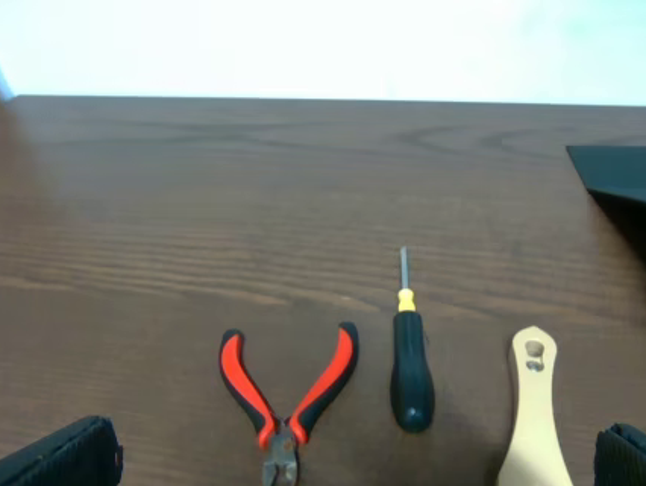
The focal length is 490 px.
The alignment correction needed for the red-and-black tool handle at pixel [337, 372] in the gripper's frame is 0.012 m left and 0.103 m down.
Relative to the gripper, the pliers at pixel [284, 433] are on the left.
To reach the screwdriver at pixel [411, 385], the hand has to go right.
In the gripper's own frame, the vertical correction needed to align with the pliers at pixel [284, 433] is 0.115 m down.
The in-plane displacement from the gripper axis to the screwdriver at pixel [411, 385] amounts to 0.028 m right and 0.098 m down.
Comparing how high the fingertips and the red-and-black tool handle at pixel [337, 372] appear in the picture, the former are lower.
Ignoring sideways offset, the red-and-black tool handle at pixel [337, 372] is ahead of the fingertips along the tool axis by 0.159 m.
